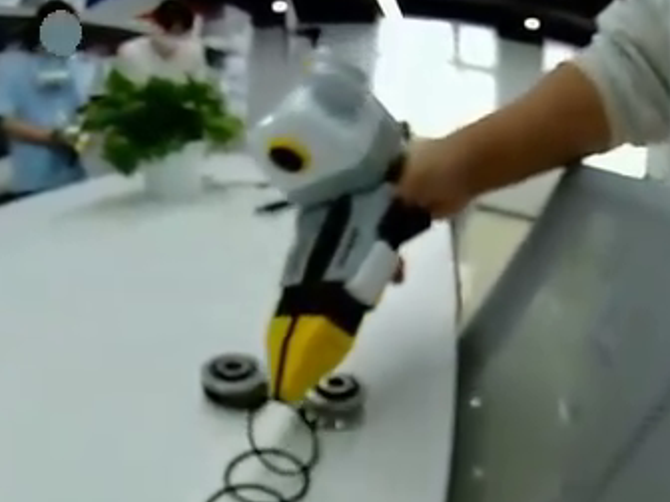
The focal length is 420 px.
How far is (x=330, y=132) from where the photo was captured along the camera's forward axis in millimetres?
227

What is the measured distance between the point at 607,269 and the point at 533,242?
10.6 cm

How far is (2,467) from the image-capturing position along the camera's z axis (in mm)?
159

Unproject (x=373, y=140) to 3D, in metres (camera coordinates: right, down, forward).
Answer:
(0.023, -0.063, 0.236)

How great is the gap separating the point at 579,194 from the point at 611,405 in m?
0.191

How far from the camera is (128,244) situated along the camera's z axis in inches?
22.33

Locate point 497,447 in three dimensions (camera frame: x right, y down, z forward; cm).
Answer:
(10.9, 11.7, 23.7)

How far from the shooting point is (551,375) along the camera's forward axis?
9.60 inches

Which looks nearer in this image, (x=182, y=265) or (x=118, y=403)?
(x=118, y=403)

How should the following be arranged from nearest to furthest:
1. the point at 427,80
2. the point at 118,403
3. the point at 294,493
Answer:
1. the point at 294,493
2. the point at 118,403
3. the point at 427,80

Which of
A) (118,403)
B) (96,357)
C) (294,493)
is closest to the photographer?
(294,493)

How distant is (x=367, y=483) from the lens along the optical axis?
198mm

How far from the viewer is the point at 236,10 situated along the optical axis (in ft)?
13.921

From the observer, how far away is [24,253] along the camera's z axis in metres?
0.526

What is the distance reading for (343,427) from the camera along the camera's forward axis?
23.9 cm

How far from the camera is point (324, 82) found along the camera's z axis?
0.227 metres

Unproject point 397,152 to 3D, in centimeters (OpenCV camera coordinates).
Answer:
(4.0, -6.3, 26.1)

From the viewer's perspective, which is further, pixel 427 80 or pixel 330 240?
pixel 427 80

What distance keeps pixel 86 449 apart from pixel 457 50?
5.491 m

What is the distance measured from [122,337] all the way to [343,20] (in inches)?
216.82

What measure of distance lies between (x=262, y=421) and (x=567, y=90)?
0.332 meters

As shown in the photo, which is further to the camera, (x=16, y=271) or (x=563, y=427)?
(x=16, y=271)

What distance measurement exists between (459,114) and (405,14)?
4.677 feet
